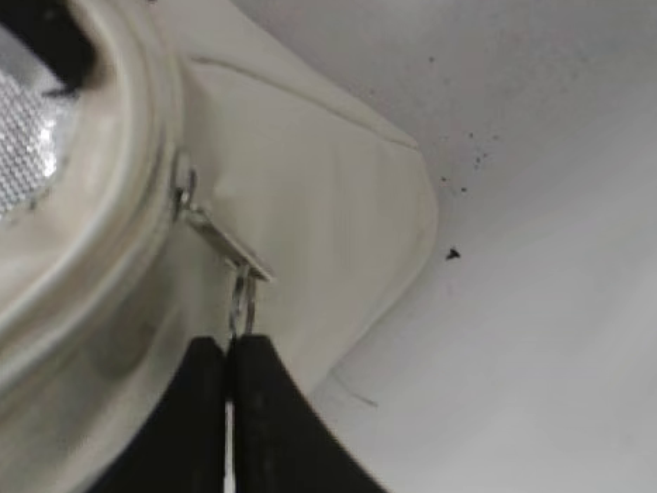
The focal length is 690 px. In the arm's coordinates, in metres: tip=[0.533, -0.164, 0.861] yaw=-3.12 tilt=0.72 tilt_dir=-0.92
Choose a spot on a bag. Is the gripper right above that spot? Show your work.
Bag: pixel (21, 214)
Going straight down, the gripper lands at: (369, 374)
Gap right in the picture ≈ -0.023 m
Gap up in the picture ≈ 0.031 m
Picture right, in the arm's axes = (cos(yaw), sin(yaw)) = (cos(-3.12), sin(-3.12)) = (-1.000, -0.022)
Picture up, in the arm's axes = (-sin(yaw), cos(yaw)) = (0.022, -1.000)
Move = gap right × picture right + gap up × picture up = -0.023 × (-1.000, -0.022) + 0.031 × (0.022, -1.000) = (0.024, -0.030) m
Target = tip + move = (0.533, -0.164) + (0.024, -0.030) = (0.557, -0.194) m
Length of the move = √(0.024² + (-0.030)²) = 0.038 m
Lined up (within 0.02 m)? 0.038 ≥ 0.02, so no
